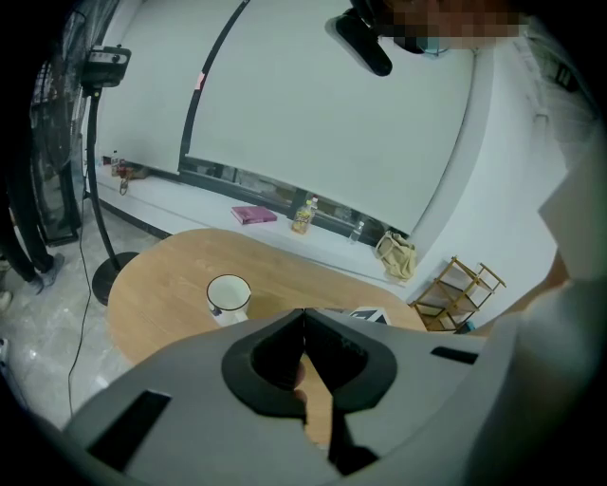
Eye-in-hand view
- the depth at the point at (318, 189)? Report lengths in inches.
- The point at (318, 189) sits about 33.5 inches away.
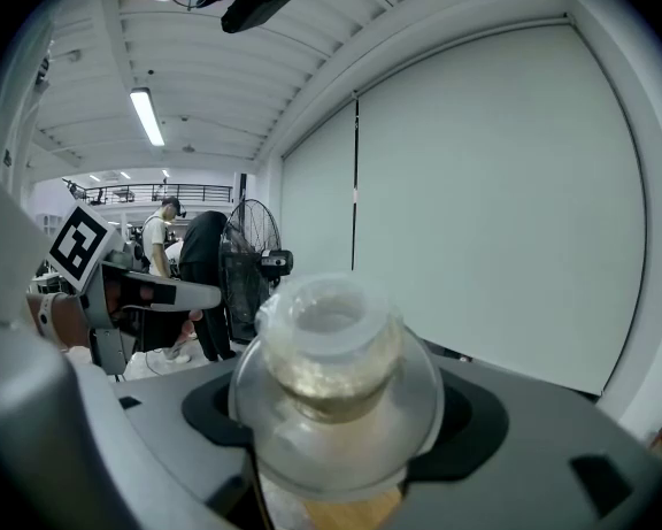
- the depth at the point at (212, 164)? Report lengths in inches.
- The point at (212, 164) sits about 109.9 inches away.
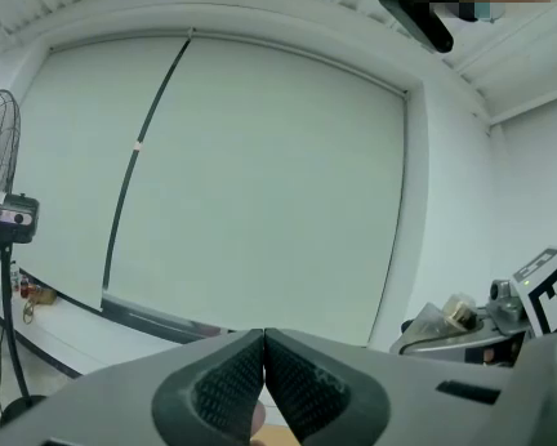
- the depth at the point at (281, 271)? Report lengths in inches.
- The point at (281, 271) sits about 42.5 inches away.
